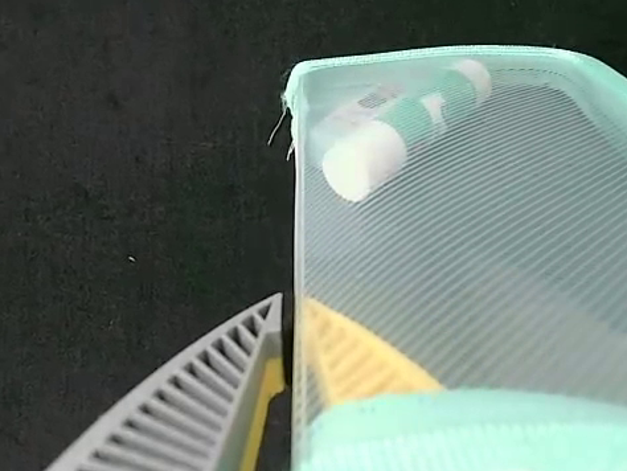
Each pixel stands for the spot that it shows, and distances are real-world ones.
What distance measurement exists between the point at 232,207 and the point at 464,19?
4.76 inches

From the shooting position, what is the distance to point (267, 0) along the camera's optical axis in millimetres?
248

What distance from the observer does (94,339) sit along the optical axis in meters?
0.25

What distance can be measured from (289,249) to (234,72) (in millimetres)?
77

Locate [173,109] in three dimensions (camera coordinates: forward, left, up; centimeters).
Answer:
(24.9, 5.8, 5.2)

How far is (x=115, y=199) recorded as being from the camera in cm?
24.9

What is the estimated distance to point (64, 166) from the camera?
0.25 m

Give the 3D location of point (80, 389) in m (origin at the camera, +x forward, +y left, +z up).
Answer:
(0.246, 0.094, -0.062)

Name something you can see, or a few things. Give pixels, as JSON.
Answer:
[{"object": "white-and-green tube", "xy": [400, 126]}]

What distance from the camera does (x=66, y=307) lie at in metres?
0.25

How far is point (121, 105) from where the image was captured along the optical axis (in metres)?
0.25

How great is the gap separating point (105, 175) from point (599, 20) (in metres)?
0.21

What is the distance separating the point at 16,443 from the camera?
24.7 centimetres

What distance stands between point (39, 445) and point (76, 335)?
46mm

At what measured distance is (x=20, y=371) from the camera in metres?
0.25
